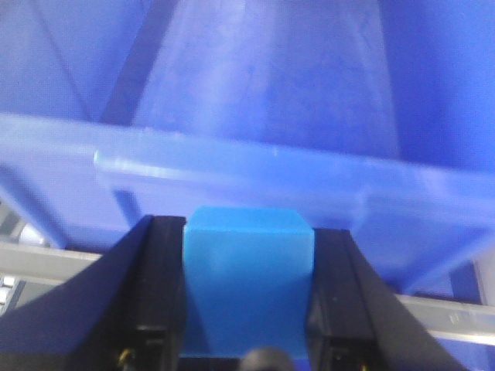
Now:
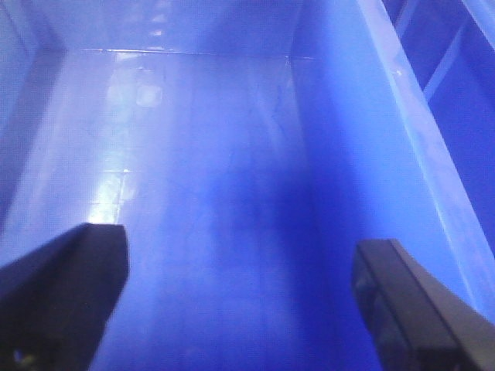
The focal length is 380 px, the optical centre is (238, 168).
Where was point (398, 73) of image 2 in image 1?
out of view
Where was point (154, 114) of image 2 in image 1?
[259, 22]
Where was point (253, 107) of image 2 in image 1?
[342, 24]
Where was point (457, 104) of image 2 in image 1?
out of view
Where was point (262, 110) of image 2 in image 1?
[350, 27]
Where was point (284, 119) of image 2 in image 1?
[369, 34]
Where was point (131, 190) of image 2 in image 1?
[241, 71]
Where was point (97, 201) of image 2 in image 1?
[216, 74]
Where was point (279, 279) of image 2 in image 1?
[359, 140]
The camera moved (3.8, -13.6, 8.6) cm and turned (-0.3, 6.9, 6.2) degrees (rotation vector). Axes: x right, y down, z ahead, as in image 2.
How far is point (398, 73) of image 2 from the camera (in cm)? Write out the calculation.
In image 1: out of view, so can't triangulate
Depth ≈ 23.5 cm
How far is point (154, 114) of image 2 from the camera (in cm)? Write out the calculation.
In image 1: (259, 22)
Lens distortion: small
Corrected for the turn = (259, 22) rotated by (0.3, -6.9, -6.2) degrees = (197, 20)
Parallax in y = 20 - 114 = -94 px
Pixels from centre = 20 - 168 = -148 px
Depth = (focal length * move down - pixels from centre * move ahead) / parallax = (380 * (-13.6) - (-148) * 8.6) / (-94) = (-5168 - (-1272.8)) / (-94) = -3895.2 / (-94) = 41.4 cm
